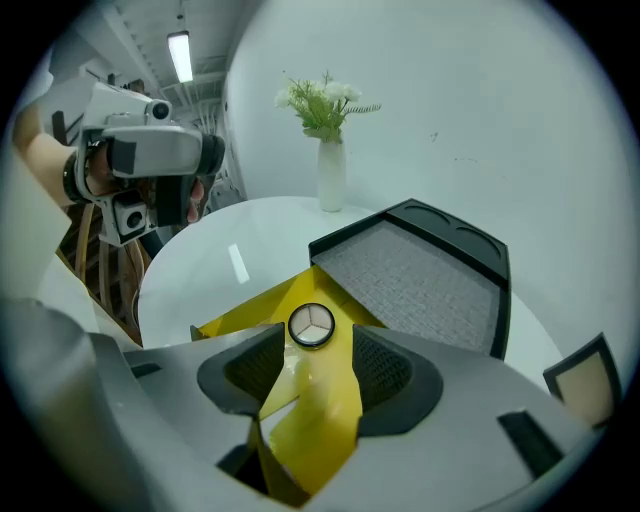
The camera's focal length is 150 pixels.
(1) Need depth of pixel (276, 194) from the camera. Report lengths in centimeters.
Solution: Pixel (276, 194) sits about 109.4cm away.
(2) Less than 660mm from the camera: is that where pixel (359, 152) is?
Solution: yes
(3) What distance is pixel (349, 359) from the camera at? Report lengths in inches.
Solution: Roughly 5.3in from the viewpoint.
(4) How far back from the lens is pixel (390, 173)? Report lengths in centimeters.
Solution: It's about 34.7cm away.
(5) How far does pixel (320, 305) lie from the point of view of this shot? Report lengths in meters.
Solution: The depth is 0.165m.
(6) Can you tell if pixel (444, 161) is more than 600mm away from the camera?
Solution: no
